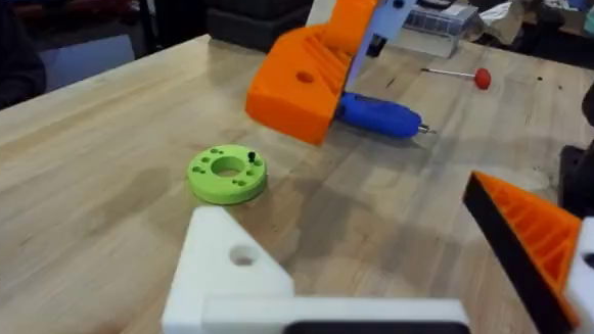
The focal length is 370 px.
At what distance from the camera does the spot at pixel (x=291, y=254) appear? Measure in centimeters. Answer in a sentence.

The spot at pixel (x=291, y=254) lies at roughly 35.5cm from the camera.

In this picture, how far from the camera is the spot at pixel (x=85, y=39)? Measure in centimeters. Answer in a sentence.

The estimated depth of the spot at pixel (x=85, y=39) from the camera is 140.5cm.

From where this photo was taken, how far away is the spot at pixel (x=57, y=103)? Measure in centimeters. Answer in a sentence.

Relative to the camera, the spot at pixel (x=57, y=103) sits at a depth of 54.7cm.

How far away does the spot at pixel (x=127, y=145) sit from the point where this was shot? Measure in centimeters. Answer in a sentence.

The distance from the camera to the spot at pixel (x=127, y=145) is 47.6cm.

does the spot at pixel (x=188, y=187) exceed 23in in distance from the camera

No

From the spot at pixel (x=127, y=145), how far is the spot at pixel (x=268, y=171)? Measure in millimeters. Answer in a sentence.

The estimated distance from the spot at pixel (x=268, y=171) to the spot at pixel (x=127, y=145) is 188mm.

